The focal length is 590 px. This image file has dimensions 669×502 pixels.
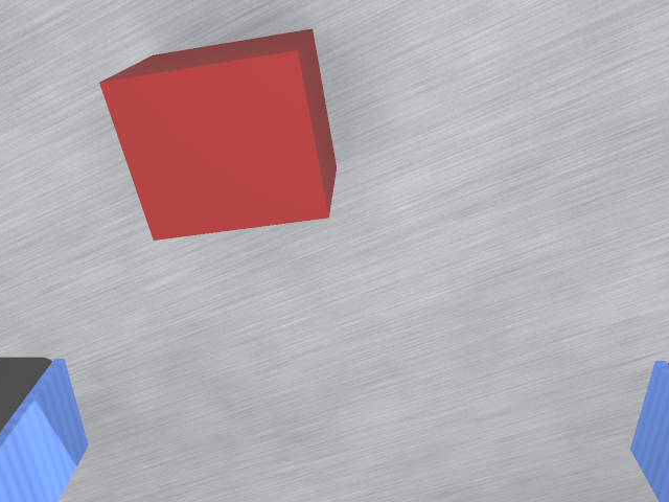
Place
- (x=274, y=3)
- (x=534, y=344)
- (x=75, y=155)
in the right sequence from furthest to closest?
(x=534, y=344), (x=75, y=155), (x=274, y=3)

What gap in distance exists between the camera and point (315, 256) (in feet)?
0.727

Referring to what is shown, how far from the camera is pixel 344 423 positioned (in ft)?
0.851

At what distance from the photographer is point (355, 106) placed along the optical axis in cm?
19.4

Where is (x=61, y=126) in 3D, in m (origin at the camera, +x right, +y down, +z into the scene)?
(-0.094, -0.043, 0.203)

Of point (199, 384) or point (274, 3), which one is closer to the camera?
point (274, 3)

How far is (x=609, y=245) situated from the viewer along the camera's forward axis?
21.2cm

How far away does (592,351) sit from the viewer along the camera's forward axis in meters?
0.235

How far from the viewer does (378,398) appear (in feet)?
0.827

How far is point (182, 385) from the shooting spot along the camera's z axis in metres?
0.254

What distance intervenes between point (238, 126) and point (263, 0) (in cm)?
5.0

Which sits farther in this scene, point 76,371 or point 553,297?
point 76,371

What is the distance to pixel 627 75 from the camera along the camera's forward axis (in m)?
0.185

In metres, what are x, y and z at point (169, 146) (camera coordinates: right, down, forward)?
(-0.045, -0.028, 0.160)

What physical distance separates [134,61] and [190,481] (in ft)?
0.637

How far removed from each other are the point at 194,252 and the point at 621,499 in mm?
225

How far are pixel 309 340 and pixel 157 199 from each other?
97 mm
